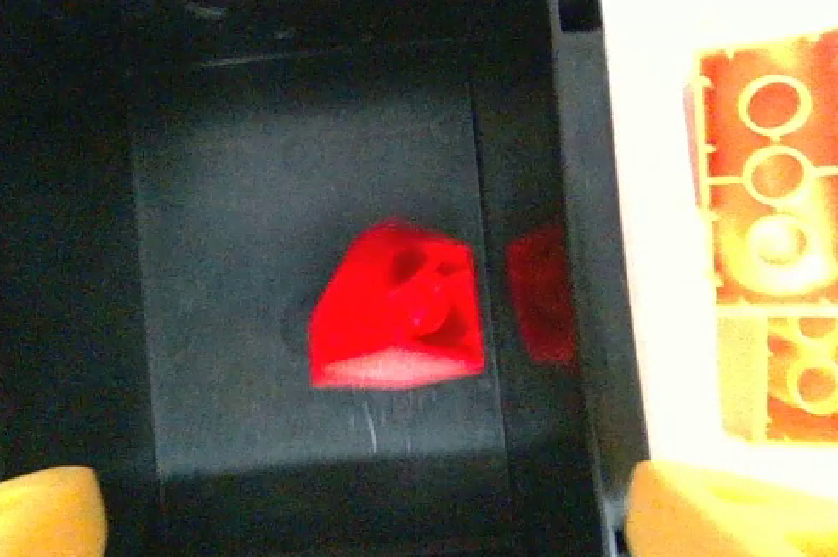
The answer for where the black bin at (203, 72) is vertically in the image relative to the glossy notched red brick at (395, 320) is up.
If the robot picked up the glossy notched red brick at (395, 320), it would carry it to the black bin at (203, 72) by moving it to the left in the frame.
